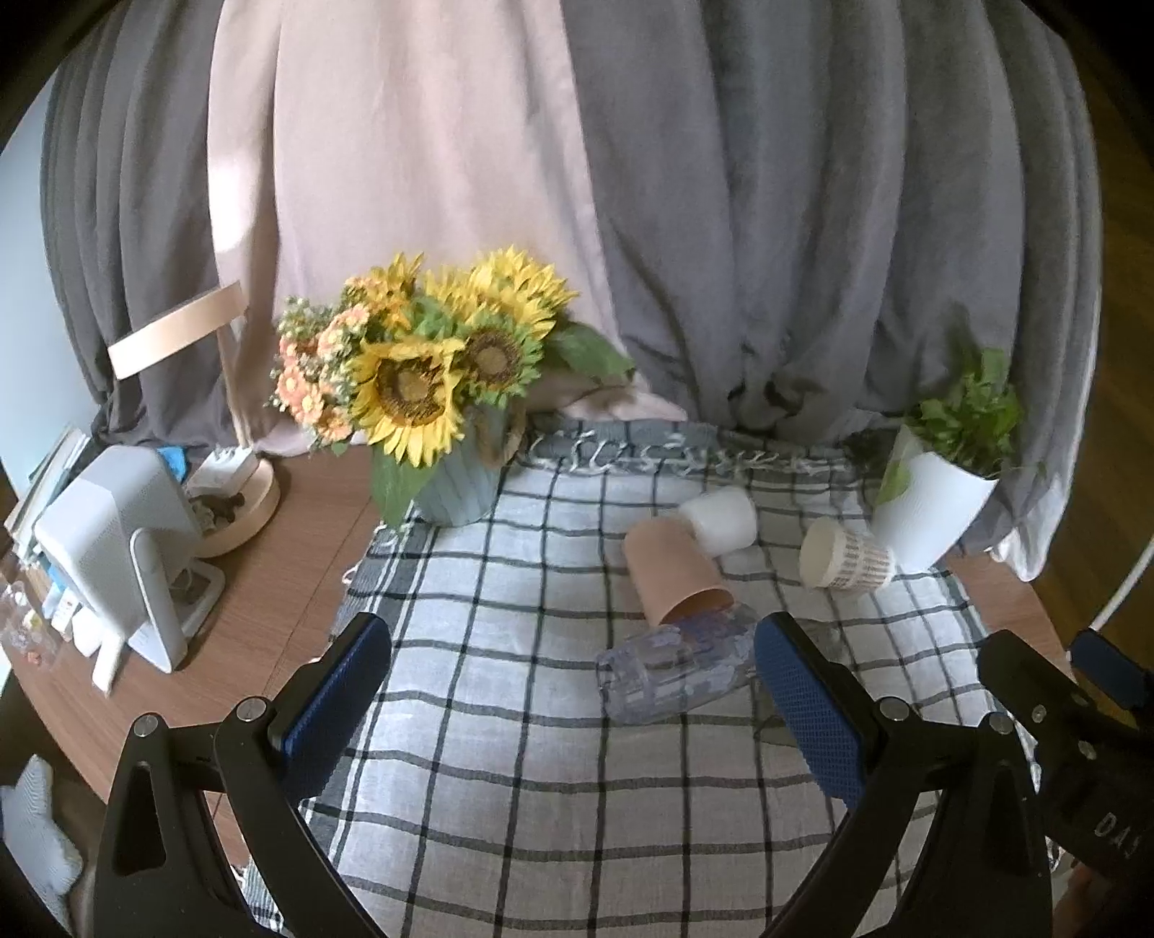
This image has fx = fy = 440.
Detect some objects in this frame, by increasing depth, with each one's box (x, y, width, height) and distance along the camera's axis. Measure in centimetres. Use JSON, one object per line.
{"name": "checkered tablecloth", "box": [301, 424, 691, 514], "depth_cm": 25.9}
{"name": "yellow sunflower bouquet", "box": [273, 247, 360, 279], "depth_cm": 27.7}
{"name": "clear plastic cup", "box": [596, 604, 163, 120], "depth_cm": 27.9}
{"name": "pink cup", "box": [623, 517, 111, 111], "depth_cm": 34.1}
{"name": "white plant pot", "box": [871, 426, 126, 146], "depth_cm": 36.5}
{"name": "white cup", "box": [800, 517, 95, 75], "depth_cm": 36.6}
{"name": "white cup", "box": [677, 486, 81, 72], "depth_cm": 41.0}
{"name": "gray metal vase", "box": [415, 405, 93, 122], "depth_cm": 43.7}

